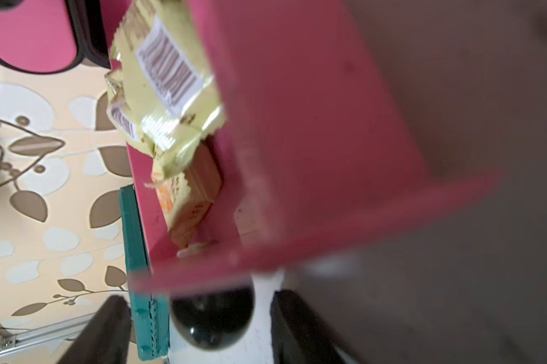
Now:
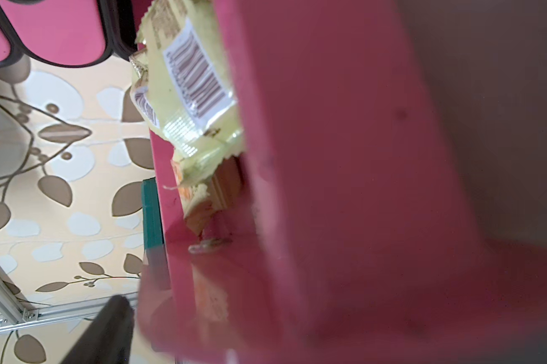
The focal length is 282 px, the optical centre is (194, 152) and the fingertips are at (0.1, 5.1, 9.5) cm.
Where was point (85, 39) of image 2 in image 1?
[56, 46]
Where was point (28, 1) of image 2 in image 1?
[0, 8]
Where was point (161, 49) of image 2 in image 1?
[134, 50]
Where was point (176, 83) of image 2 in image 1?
[150, 77]
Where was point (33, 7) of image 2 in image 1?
[4, 15]
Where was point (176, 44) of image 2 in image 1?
[147, 42]
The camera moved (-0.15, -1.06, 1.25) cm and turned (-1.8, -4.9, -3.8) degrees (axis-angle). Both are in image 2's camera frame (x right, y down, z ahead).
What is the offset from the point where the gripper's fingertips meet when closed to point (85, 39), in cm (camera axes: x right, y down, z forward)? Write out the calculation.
In image 1: (56, 46)
Lens distortion: small
Without the rotation = (56, 46) rotated by (1.8, 4.9, 3.8) degrees = (91, 32)
Shift in y = 32 - 39 = -7 px, too small to triangulate
Estimated depth: about 18.1 cm
Right of the camera: about -7.0 cm
Down from the camera: about -6.8 cm
Offset = (right, down, depth) - fingertips = (-7.0, -6.8, 18.1) - (0.1, 5.1, 9.5) = (-7.1, -11.9, 8.6) cm
Would the fingertips close on that exact spot? no
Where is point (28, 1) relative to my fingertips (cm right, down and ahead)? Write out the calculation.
In image 1: (0, 8)
Lens distortion: small, but non-square pixels can throw off triangulation
Estimated depth: about 12.5 cm
Right of the camera: about -7.4 cm
Down from the camera: about -6.3 cm
Offset = (right, down, depth) - fingertips = (-7.4, -6.3, 12.5) - (0.1, 5.1, 9.5) = (-7.5, -11.4, 3.0) cm
Would the fingertips close on that exact spot? no
